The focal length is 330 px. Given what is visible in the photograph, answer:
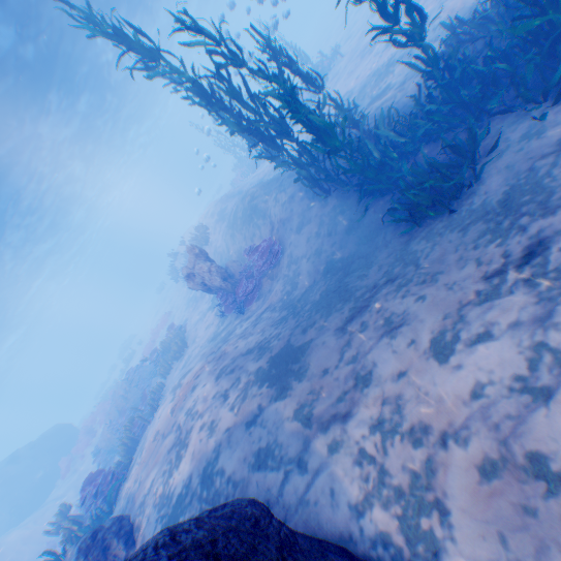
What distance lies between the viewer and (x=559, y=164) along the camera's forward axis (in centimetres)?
471

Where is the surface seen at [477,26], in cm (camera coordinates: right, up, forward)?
(440, 569, 757)

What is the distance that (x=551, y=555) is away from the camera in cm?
237

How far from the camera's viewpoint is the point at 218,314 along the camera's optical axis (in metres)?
15.8

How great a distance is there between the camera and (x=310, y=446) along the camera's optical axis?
4.52m

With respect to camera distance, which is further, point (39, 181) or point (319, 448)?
point (39, 181)

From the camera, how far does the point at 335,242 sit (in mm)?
9177

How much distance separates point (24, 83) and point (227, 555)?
20.5m

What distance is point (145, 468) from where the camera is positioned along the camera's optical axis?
8182 millimetres

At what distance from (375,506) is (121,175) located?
53077mm

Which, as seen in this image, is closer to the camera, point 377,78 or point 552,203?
point 552,203

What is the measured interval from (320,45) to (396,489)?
138ft

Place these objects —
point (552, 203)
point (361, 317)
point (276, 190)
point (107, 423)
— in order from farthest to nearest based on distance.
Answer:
point (107, 423)
point (276, 190)
point (361, 317)
point (552, 203)

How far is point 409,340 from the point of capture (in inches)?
173

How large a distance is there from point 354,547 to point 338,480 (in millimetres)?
637

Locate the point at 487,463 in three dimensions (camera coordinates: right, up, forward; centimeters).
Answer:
(179, -160, 294)

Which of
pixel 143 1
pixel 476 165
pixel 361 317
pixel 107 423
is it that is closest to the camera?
pixel 361 317

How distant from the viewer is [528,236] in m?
4.10

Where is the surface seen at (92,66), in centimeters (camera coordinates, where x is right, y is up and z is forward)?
(-1192, 1351, 2051)

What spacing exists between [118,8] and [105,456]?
26.4m

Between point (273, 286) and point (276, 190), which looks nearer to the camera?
point (273, 286)

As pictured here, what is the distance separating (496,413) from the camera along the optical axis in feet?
10.1

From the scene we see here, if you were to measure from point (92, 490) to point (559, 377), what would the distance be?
13.2 m
